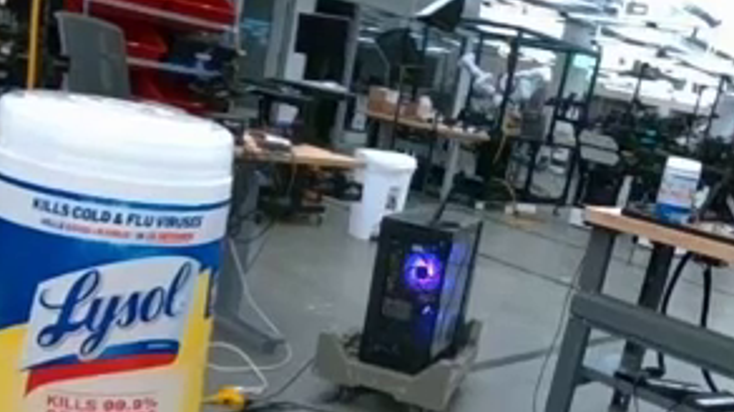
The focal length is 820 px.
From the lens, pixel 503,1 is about 206.6 in away.
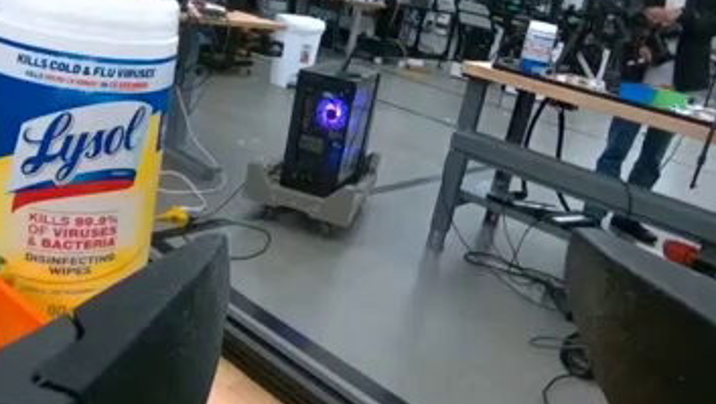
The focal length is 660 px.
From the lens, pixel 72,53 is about 12.4 in away.
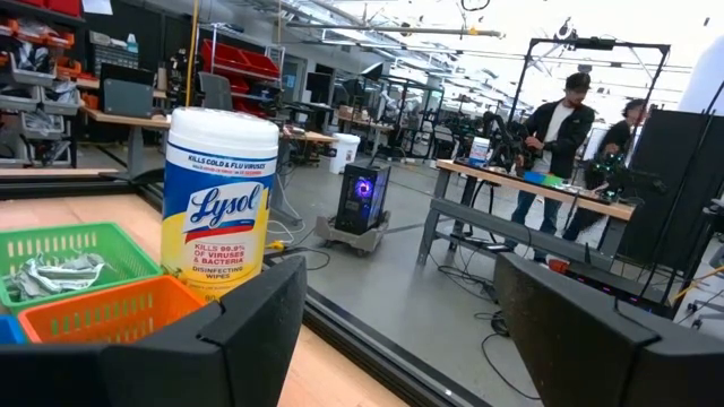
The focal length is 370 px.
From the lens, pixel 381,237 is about 123.7 in away.
